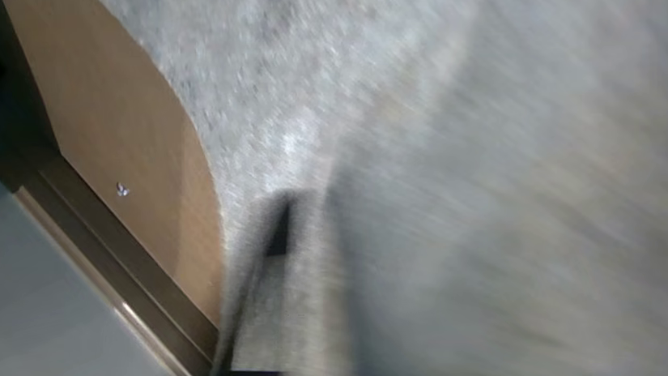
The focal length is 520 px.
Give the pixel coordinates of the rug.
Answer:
(533,221)

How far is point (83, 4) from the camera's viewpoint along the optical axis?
0.971 ft

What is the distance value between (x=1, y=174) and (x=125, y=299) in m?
0.193

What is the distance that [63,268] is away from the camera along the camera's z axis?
54.6 centimetres

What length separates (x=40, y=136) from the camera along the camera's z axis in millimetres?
579

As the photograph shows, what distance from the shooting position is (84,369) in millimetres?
516

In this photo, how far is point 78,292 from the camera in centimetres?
54.1

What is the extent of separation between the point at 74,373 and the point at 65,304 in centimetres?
7.3

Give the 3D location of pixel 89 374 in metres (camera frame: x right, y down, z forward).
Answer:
(-0.251, 0.191, 0.516)

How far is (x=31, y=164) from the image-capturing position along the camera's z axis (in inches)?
22.52

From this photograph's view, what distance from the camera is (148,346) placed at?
54.7 cm

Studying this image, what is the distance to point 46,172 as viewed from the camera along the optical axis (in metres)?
0.572

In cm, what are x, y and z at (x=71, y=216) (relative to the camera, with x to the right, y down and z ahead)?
(-28.7, 3.2, 56.3)
